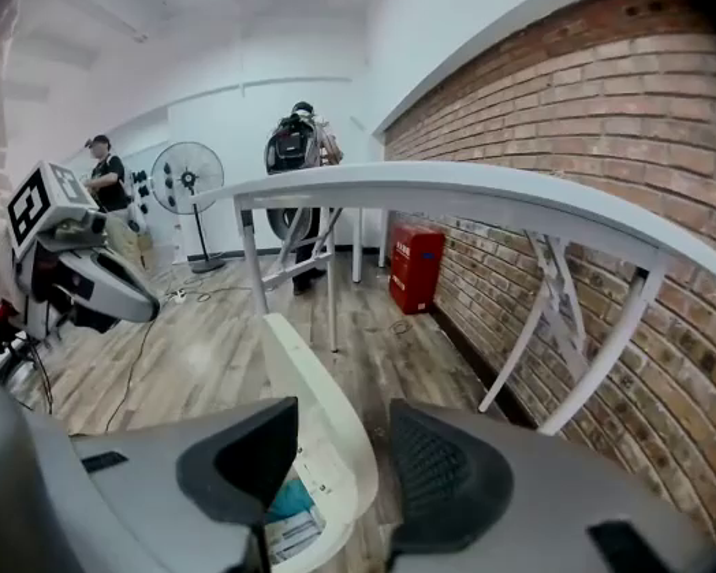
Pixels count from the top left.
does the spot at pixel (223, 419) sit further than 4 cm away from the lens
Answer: yes
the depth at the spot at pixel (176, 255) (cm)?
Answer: Maybe 236.0 cm.
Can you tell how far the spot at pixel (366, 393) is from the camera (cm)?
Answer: Roughly 78.2 cm.
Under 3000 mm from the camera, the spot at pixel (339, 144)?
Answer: yes
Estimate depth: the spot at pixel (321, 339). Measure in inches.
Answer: 42.8 in or so.
